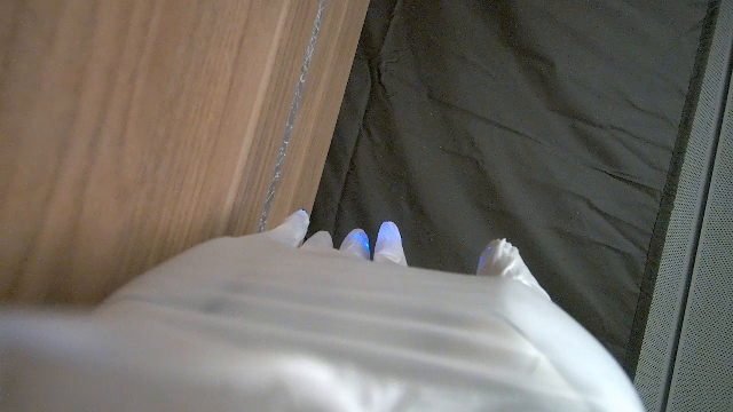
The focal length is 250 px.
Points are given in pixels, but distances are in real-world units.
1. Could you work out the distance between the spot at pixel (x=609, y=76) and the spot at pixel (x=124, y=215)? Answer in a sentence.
The direct distance between the spot at pixel (x=609, y=76) and the spot at pixel (x=124, y=215) works out to 0.893 m.
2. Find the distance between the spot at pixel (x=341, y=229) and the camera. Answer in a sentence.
The distance between the lens and the spot at pixel (x=341, y=229) is 0.539 m.
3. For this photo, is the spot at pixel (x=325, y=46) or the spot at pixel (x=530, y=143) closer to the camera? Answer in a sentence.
Looking at the spot at pixel (x=325, y=46) and the spot at pixel (x=530, y=143), what sits nearer the lens is the spot at pixel (x=325, y=46).
